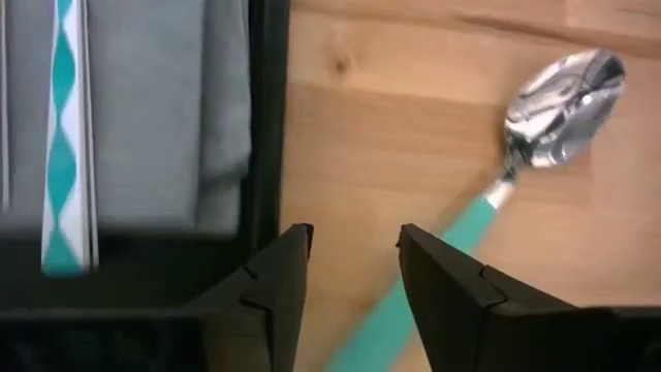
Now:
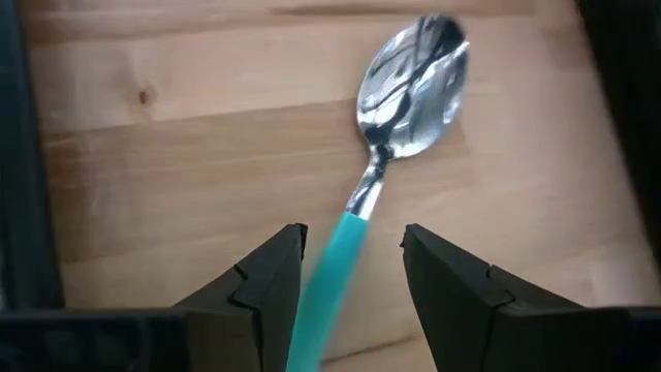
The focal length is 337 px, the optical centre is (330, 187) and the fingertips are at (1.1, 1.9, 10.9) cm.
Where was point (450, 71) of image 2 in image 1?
[606, 102]
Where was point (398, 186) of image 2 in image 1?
[523, 189]
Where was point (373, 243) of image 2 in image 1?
[495, 228]
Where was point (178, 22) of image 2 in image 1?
[378, 10]
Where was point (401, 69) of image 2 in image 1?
[567, 89]
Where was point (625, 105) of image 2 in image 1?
out of view
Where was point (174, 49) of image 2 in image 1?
[370, 32]
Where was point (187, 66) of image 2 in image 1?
[377, 49]
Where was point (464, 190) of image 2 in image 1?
[575, 207]
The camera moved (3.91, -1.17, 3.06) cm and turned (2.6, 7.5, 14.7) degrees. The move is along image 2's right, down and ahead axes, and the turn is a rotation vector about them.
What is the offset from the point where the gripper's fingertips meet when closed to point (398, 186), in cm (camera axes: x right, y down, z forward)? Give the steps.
Same point in image 1: (523, 189)
Lens distortion: small
Without the rotation = (523, 189) rotated by (-2.6, -7.5, -14.7) degrees = (465, 163)
Disparity in x = 465 − 398 = 67 px
Pixels from centre = 465 − 330 = 135 px
Depth = (focal length × move right − pixels from centre × move ahead) / disparity = (337 × 3.91 − 135 × 3.06) / 67 = (1317.67 − 413.1) / 67 = 904.57 / 67 = 13.5 cm
Right of the camera = (x − centre x) × depth / focal length = (398 − 330) × 13.5 / 337 = 2.7 cm
Down from the camera = (y − centre y) × depth / focal length = (186 − 187) × 13.5 / 337 = 0.0 cm
Offset = (right, down, depth) − fingertips = (2.7, 0.0, 13.5) − (1.1, 1.9, 10.9) = (1.6, -1.9, 2.6) cm
Would the fingertips close on that exact spot? no
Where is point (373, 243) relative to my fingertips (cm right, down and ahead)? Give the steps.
Same point in image 1: (495, 228)
Lens distortion: small
Without the rotation = (495, 228) rotated by (-2.6, -7.5, -14.7) degrees = (451, 205)
Disparity in x = 451 − 373 = 78 px
Pixels from centre = 451 − 330 = 121 px
Depth = (focal length × move right − pixels from centre × move ahead) / disparity = (337 × 3.91 − 121 × 3.06) / 78 = (1317.67 − 370.26) / 78 = 947.41 / 78 = 12.1 cm
Right of the camera = (x − centre x) × depth / focal length = (373 − 330) × 12.1 / 337 = 1.5 cm
Down from the camera = (y − centre y) × depth / focal length = (243 − 187) × 12.1 / 337 = 2.0 cm
Offset = (right, down, depth) − fingertips = (1.5, 2.0, 12.1) − (1.1, 1.9, 10.9) = (0.4, 0.1, 1.2) cm
Would the fingertips close on that exact spot? maybe
